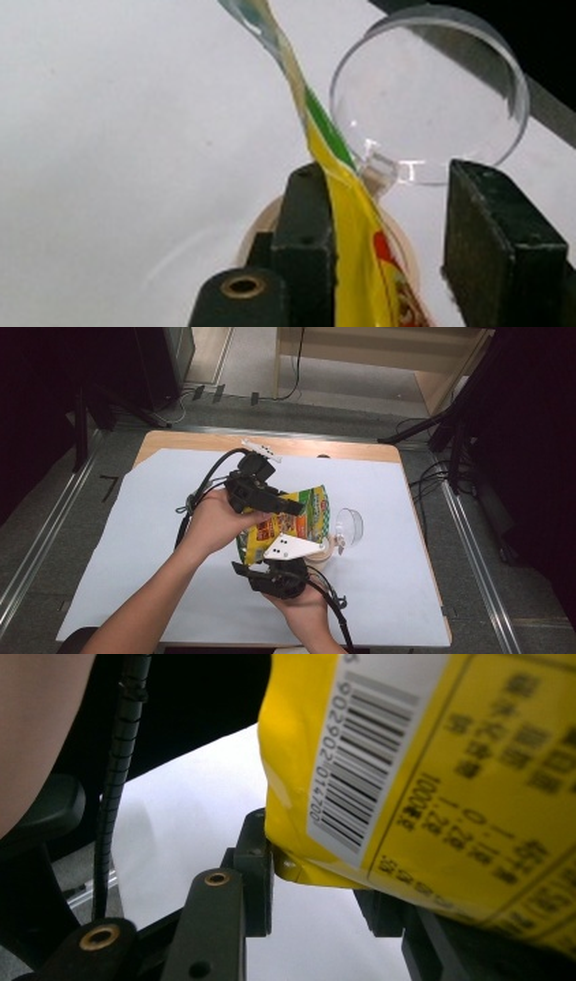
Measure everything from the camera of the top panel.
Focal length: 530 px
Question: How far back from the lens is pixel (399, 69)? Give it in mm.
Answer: ~213 millimetres

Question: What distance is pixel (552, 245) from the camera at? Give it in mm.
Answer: ~74 millimetres

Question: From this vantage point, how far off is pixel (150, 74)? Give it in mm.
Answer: ~362 millimetres

